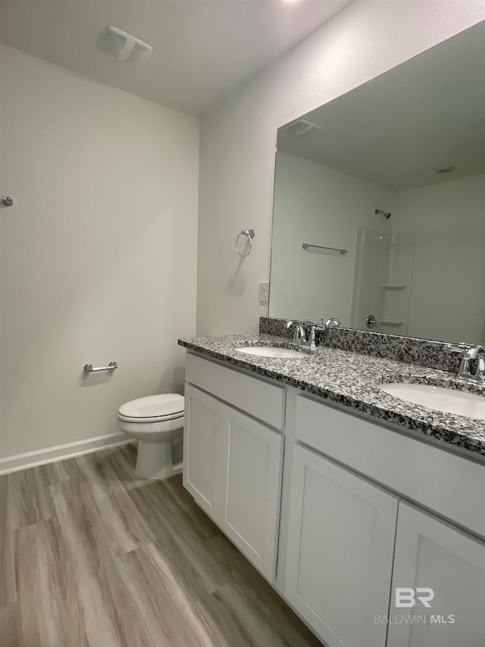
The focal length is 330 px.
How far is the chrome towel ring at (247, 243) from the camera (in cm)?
202.1
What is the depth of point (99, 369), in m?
2.176
